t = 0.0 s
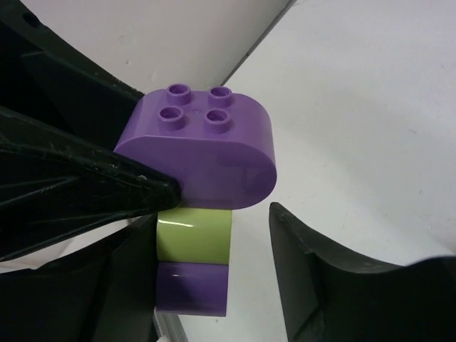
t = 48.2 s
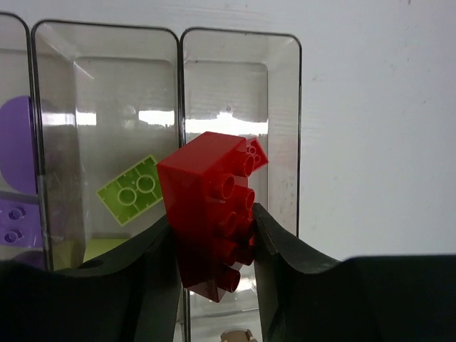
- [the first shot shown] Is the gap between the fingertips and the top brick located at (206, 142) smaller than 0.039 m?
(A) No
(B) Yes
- (A) No
